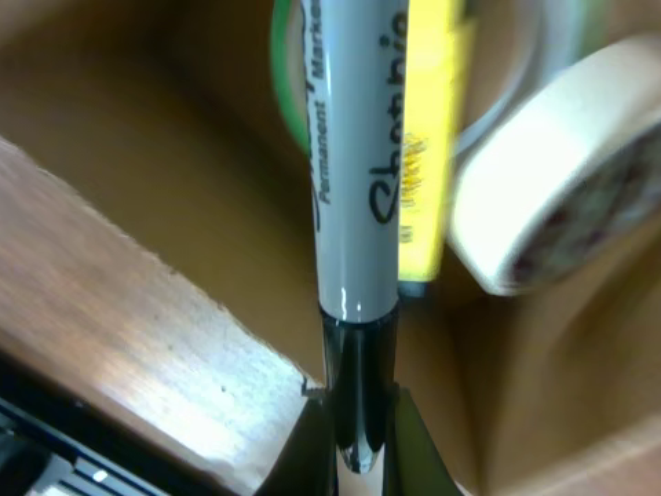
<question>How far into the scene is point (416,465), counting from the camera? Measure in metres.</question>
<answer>0.062</answer>
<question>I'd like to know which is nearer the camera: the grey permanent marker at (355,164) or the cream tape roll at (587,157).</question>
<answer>grey permanent marker</answer>
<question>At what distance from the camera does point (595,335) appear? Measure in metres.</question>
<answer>0.150</answer>
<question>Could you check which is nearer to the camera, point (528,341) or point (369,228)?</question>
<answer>point (369,228)</answer>
